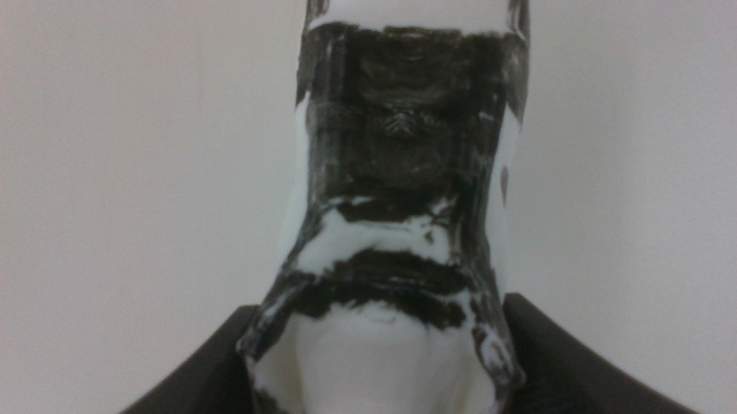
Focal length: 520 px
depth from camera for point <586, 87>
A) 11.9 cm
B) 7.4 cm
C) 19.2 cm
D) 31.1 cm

C

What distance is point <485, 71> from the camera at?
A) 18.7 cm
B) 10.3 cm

B

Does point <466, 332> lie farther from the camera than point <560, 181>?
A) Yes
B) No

B

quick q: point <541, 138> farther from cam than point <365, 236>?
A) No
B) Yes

B

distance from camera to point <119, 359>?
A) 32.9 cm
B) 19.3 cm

B

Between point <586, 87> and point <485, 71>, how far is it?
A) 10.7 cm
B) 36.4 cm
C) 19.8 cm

A

